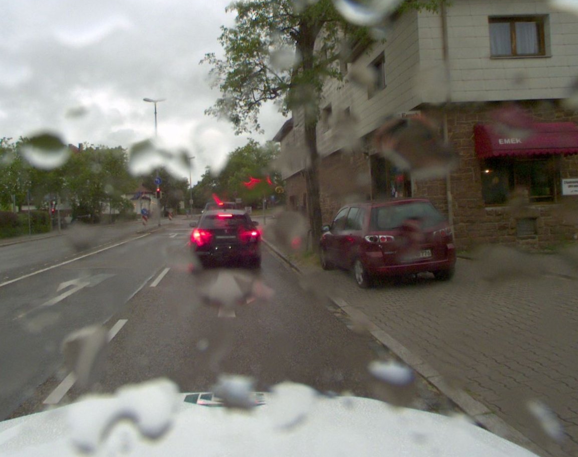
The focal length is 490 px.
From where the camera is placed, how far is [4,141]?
56.3 meters

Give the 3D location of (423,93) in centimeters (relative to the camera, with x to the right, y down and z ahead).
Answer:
(326, -337, 1279)

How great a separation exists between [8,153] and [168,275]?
5652cm

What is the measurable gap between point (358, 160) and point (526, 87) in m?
6.54

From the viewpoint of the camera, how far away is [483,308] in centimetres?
684

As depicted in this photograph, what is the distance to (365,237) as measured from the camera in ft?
28.1

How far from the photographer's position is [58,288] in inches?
356

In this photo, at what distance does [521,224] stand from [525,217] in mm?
226

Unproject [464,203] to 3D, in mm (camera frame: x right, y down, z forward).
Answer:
(4279, -644, 13122)

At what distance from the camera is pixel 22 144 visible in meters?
58.6

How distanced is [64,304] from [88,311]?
897 mm

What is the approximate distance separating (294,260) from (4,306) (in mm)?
7463

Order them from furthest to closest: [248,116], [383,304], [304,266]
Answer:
1. [248,116]
2. [304,266]
3. [383,304]

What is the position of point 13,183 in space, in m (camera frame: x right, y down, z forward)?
(-32.98, -5.28, 53.61)

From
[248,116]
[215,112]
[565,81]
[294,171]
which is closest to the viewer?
[565,81]

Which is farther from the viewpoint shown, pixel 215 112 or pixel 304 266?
pixel 215 112

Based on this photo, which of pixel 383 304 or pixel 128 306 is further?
pixel 383 304

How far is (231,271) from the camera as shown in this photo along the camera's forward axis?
39.3 feet

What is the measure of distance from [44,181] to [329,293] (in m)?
59.8

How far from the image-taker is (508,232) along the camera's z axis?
13.4 m

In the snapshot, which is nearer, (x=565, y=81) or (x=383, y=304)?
(x=383, y=304)

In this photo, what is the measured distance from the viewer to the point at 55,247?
19.9 meters

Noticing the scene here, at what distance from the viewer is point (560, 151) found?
42.3ft
